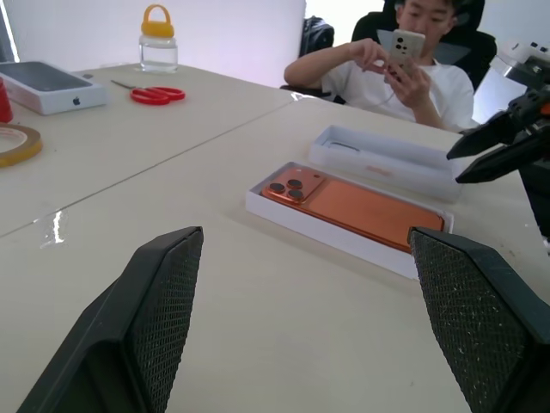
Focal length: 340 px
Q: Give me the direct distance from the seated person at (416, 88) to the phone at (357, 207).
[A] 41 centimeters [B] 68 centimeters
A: [B] 68 centimeters
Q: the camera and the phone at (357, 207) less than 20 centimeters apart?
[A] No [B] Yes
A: [A] No
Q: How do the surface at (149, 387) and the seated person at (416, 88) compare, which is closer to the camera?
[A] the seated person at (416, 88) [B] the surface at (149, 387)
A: [B] the surface at (149, 387)
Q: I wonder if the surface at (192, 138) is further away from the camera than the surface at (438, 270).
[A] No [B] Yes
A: [B] Yes
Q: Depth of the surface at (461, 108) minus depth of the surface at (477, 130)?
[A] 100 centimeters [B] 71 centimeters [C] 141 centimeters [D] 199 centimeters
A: [B] 71 centimeters
